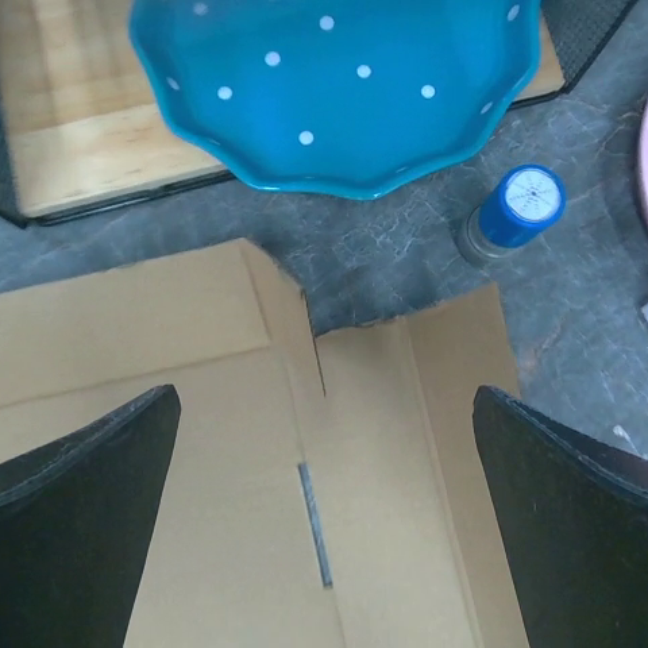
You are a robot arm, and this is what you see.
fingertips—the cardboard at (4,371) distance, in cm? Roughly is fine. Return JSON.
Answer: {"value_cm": 20}
